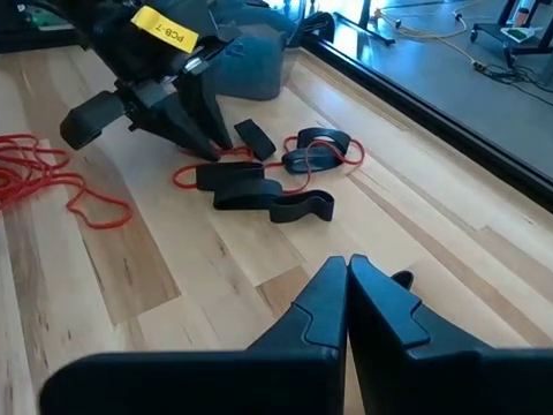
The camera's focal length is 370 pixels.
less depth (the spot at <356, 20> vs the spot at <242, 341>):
the spot at <242, 341>
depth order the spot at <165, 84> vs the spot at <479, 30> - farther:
the spot at <479, 30>
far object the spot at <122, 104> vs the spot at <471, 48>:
the spot at <471, 48>
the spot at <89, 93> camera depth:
17.5 inches
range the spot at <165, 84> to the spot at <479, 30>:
141.2 inches
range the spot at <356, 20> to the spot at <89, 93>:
131.9 inches
